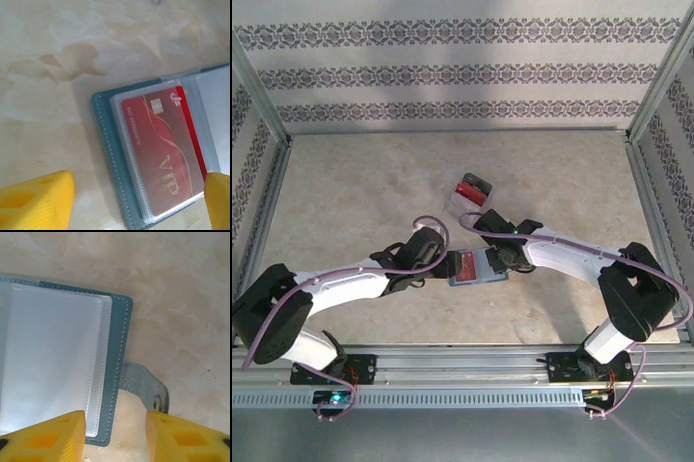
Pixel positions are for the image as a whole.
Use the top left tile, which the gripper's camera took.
[INFO] the card holder near x=102, y=122 fingertip range: 0.058 meters
[INFO] the red card near x=154, y=142 left or right of hand: Right
[INFO] range to the red card near x=154, y=142: 0.147 meters
